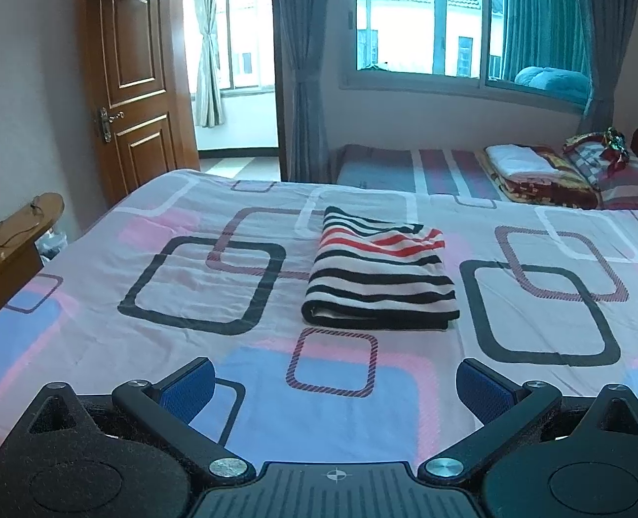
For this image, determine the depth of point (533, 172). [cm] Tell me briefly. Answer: Roughly 147 cm.
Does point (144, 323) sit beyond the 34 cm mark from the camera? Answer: Yes
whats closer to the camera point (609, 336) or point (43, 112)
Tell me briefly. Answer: Point (609, 336) is nearer.
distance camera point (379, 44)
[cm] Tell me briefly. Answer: The camera is 314 cm from point (379, 44).
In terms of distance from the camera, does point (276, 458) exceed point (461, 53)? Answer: No
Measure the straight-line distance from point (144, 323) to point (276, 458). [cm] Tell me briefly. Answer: Somewhere around 30 cm.
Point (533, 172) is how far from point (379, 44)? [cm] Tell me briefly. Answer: Looks like 243 cm.
